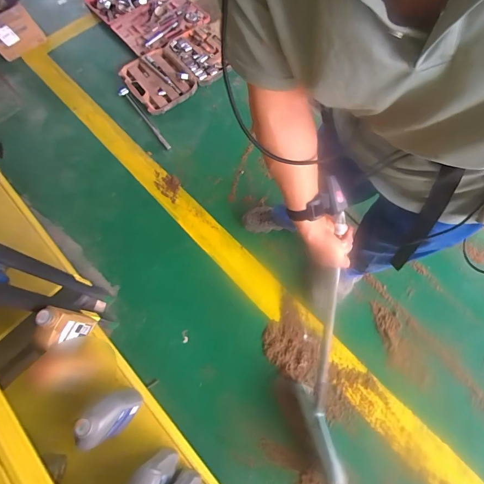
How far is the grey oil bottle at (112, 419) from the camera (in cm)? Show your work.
Edge pixels: (74, 439), (141, 396)
Real size: about 19.5 cm
Apparent size = sqrt((141 - 74)^2 + (439 - 396)^2) = 80 px
Focal length: about 330 px
Depth = focal length * real size / apparent size = 330 * 19.5 / 80 = 80.4 cm
